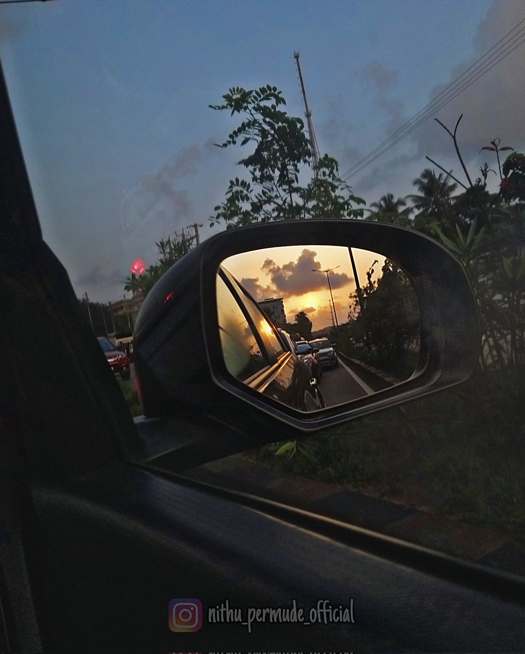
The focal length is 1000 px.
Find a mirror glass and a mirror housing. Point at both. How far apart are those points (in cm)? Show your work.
Mirror glass: at (317, 324), depth ≈ 71.2 cm
Mirror housing: at (244, 410), depth ≈ 68.2 cm
Difference in the image plane ≈ 7.8 cm
Depth difference = 71.2 − 68.2 = 3.0 cm
Distance = √(difference in the image plane² + depth difference²) = √(7.8² + 3.0²) = 8.4 cm
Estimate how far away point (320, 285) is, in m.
0.71
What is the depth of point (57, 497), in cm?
68.3
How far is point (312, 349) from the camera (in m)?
0.71
